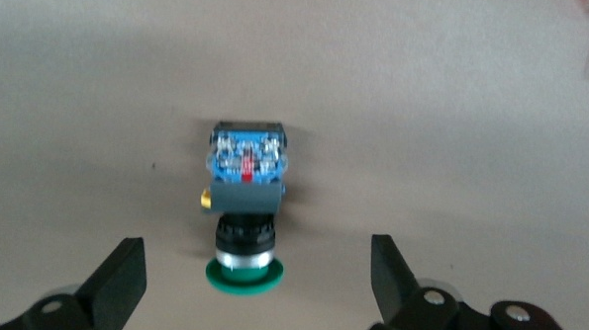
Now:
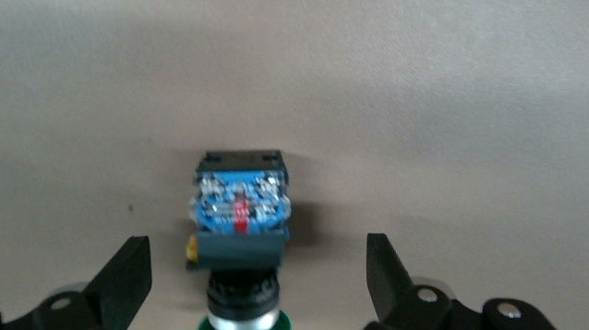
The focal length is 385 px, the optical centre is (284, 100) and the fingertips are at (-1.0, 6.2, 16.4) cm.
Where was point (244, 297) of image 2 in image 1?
[246, 236]
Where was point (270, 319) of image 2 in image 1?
[267, 257]
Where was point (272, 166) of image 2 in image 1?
[275, 130]
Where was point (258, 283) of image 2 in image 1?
[259, 226]
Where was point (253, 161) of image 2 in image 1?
[259, 126]
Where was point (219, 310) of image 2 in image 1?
[225, 247]
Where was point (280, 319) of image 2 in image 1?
[275, 262]
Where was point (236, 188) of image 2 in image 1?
[245, 146]
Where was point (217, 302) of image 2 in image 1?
[223, 241]
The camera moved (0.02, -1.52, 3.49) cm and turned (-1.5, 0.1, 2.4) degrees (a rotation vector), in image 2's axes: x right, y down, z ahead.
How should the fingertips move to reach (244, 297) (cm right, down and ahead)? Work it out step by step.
Same point in image 1: (246, 236)
Lens distortion: small
With the camera's turn undone = (246, 236) rotated by (1.5, -0.1, -2.4) degrees = (251, 226)
Parallax in y = 226 - 297 = -71 px
Pixels from centre = 226 - 100 = 126 px
Depth = (focal length * move down - pixels from centre * move ahead) / parallax = (385 * (-1.52) - 126 * 3.49) / (-71) = (-585.2 - 439.74) / (-71) = -1024.94 / (-71) = 14.4 cm
Right of the camera = (x - centre x) * depth / focal length = (244 - 284) * 14.4 / 385 = -1.5 cm
Down from the camera = (y - centre y) * depth / focal length = (297 - 100) * 14.4 / 385 = 7.4 cm
From the fingertips = (right, down, depth) - fingertips = (-1.5, 7.4, 14.4) - (-1.0, 6.2, 16.4) = (-0.5, 1.2, -2.0) cm
Is that point where the fingertips would close? maybe
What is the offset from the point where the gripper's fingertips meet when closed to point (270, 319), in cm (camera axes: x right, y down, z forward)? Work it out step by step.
Same point in image 1: (267, 257)
Lens distortion: small
With the camera's turn undone = (267, 257) rotated by (1.5, -0.1, -2.4) degrees = (273, 246)
Parallax in y = 246 - 319 = -73 px
Pixels from centre = 246 - 100 = 146 px
Depth = (focal length * move down - pixels from centre * move ahead) / parallax = (385 * (-1.52) - 146 * 3.49) / (-73) = (-585.2 - 509.54) / (-73) = -1094.74 / (-73) = 15.0 cm
Right of the camera = (x - centre x) * depth / focal length = (270 - 284) * 15.0 / 385 = -0.5 cm
Down from the camera = (y - centre y) * depth / focal length = (319 - 100) * 15.0 / 385 = 8.5 cm
From the fingertips = (right, down, depth) - fingertips = (-0.5, 8.5, 15.0) - (-1.0, 6.2, 16.4) = (0.5, 2.3, -1.4) cm
Is that point where the fingertips would close? no
